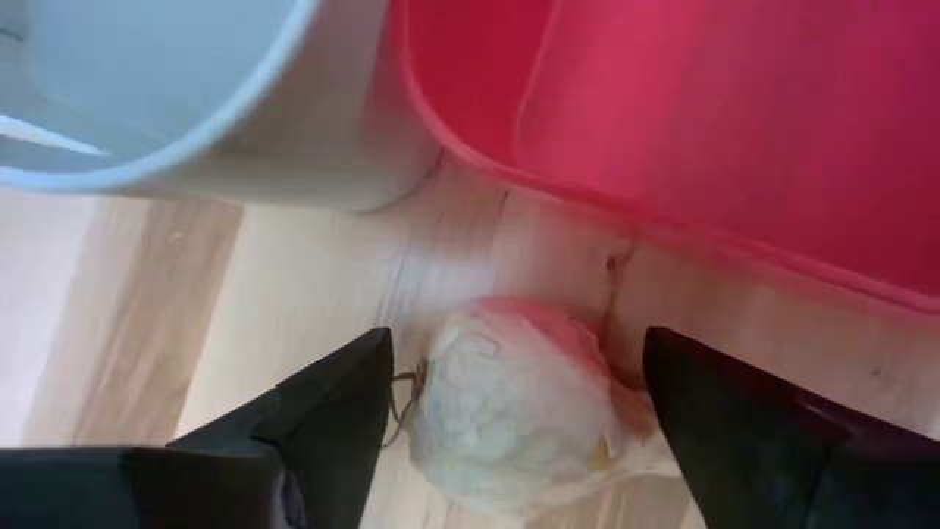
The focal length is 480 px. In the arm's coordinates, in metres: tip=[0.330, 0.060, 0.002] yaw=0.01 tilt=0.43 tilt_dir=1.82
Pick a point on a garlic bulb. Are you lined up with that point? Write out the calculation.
Garlic bulb: pixel (505, 400)
Where the gripper would land: (518, 352)
Error right in the picture: about -0.002 m
Error up in the picture: about -0.006 m
Picture right, in the arm's axes = (cos(yaw), sin(yaw)) = (cos(0.01), sin(0.01)) = (1.000, 0.010)
Picture up, in the arm's axes = (-sin(yaw), cos(yaw)) = (-0.010, 1.000)
Move = error right * picture right + error up * picture up = -0.002 * (1.000, 0.010) + (-0.006) * (-0.010, 1.000) = (-0.002, -0.006) m
Target = tip + move = (0.330, 0.060) + (-0.002, -0.006) = (0.328, 0.054) m
Length of the move = sqrt((-0.002)^2 + (-0.006)^2) = 0.006 m
Lined up (within 0.02 m)? 0.006 < 0.02, so yes
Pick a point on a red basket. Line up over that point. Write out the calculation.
Red basket: pixel (705, 132)
Where the gripper would land: (518, 352)
Error right in the picture: about 0.044 m
Error up in the picture: about 0.051 m
Picture right, in the arm's axes = (cos(yaw), sin(yaw)) = (cos(0.01), sin(0.01)) = (1.000, 0.010)
Picture up, in the arm's axes = (-sin(yaw), cos(yaw)) = (-0.010, 1.000)
Move = error right * picture right + error up * picture up = 0.044 * (1.000, 0.010) + 0.051 * (-0.010, 1.000) = (0.043, 0.051) m
Target = tip + move = (0.330, 0.060) + (0.043, 0.051) = (0.373, 0.111) m
Length of the move = sqrt(0.043^2 + 0.051^2) = 0.067 m
Lined up before moving (within 0.02 m)? 0.067 >= 0.02, so no
